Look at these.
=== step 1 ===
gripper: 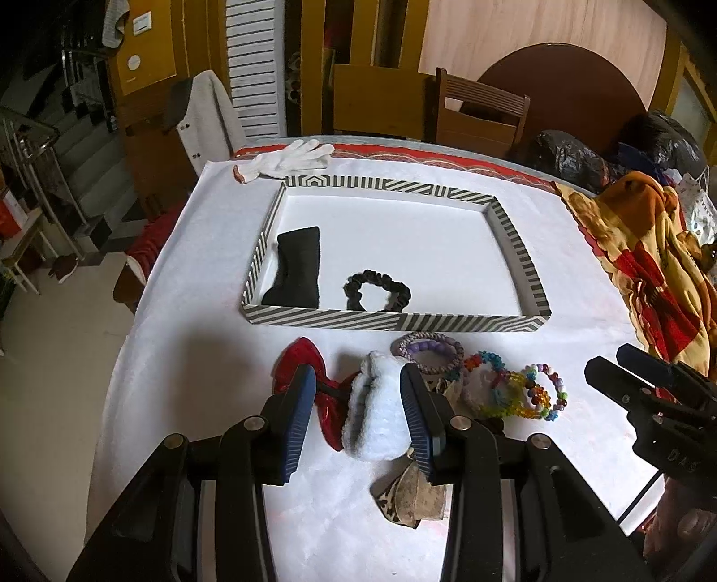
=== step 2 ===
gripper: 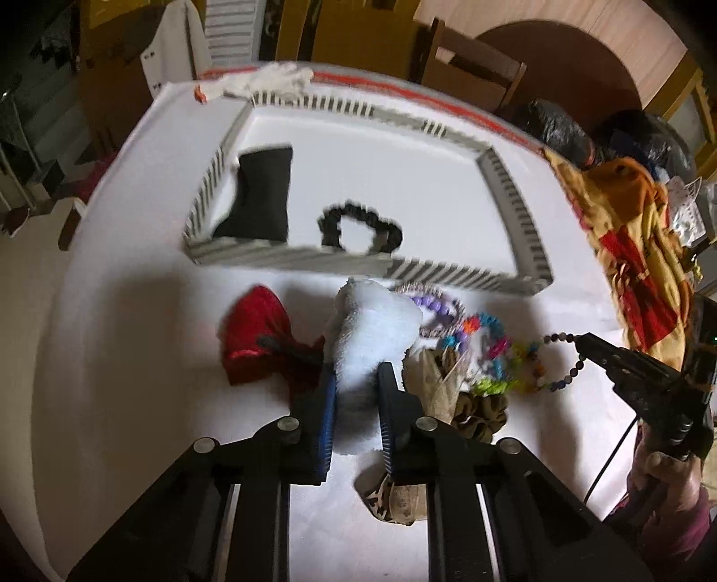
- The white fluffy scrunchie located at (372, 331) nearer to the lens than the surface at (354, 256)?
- Yes
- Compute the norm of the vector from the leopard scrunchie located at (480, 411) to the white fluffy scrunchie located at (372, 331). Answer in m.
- 0.118 meters
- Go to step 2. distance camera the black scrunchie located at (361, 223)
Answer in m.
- 0.234 meters
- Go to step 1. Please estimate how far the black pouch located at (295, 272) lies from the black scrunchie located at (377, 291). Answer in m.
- 0.090 meters
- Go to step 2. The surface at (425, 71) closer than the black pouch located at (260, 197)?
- No
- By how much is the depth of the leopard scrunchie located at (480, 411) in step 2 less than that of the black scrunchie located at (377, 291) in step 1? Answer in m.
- 0.125 meters
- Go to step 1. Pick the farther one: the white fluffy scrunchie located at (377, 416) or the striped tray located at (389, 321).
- The striped tray
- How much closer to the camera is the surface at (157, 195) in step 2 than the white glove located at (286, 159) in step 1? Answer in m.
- 0.247 meters
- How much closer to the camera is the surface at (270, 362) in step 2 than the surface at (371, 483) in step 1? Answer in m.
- 0.029 meters
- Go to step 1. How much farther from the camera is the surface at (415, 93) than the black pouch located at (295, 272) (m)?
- 0.490 meters
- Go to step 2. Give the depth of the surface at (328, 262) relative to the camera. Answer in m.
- 0.188 meters
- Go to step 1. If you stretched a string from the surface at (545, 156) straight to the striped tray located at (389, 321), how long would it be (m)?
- 0.900 meters
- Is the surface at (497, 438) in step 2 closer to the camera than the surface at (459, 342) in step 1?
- Yes
